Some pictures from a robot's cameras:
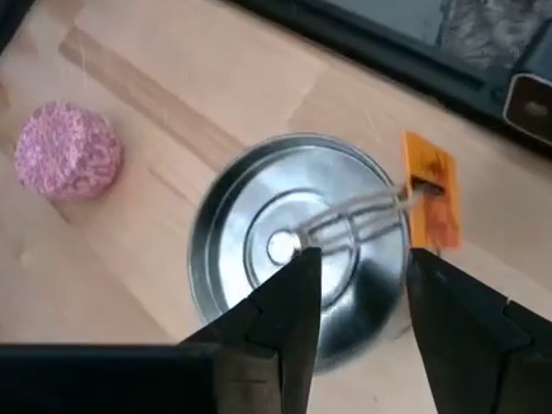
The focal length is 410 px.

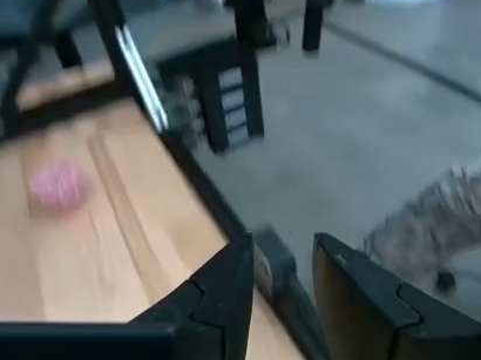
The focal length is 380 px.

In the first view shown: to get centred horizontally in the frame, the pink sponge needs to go right.
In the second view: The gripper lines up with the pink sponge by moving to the left.
